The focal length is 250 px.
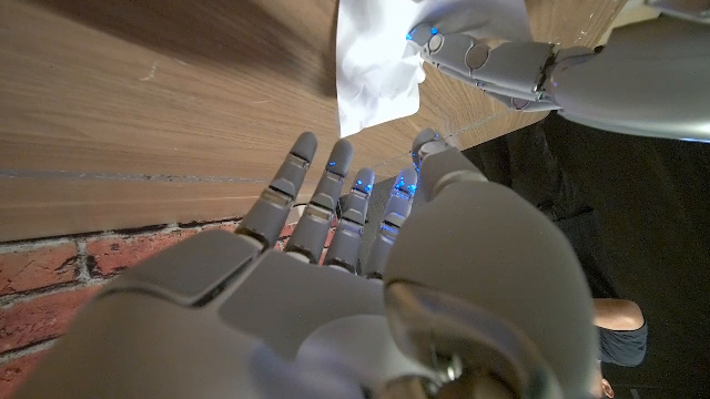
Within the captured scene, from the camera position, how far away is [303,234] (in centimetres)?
10.9

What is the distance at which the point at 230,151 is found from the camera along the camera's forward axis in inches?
10.45

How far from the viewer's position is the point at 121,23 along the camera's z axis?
110 mm

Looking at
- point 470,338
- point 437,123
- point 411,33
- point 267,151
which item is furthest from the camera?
point 437,123

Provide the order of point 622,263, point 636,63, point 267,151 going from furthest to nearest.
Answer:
point 622,263, point 267,151, point 636,63

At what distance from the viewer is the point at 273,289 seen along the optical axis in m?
0.062

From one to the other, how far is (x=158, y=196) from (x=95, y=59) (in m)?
0.266

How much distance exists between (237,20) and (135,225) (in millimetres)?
494

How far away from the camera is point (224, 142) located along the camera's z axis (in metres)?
0.245

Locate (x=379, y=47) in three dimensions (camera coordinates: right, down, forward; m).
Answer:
(0.014, -0.103, 0.171)

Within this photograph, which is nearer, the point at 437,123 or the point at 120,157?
the point at 120,157

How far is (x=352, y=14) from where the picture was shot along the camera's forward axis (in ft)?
0.457

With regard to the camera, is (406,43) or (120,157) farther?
(120,157)

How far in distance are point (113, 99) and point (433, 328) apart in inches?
8.29

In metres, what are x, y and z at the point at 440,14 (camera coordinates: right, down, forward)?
(0.052, -0.115, 0.158)

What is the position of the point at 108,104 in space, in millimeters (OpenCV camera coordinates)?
(-157, -60, 153)

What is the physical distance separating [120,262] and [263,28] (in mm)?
507

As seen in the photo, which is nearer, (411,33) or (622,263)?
(411,33)

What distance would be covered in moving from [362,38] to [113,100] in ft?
0.518

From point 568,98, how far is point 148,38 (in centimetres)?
20.8

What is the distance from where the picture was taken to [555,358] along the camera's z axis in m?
0.042

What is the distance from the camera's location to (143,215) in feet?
1.333

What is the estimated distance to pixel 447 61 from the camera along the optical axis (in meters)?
0.163
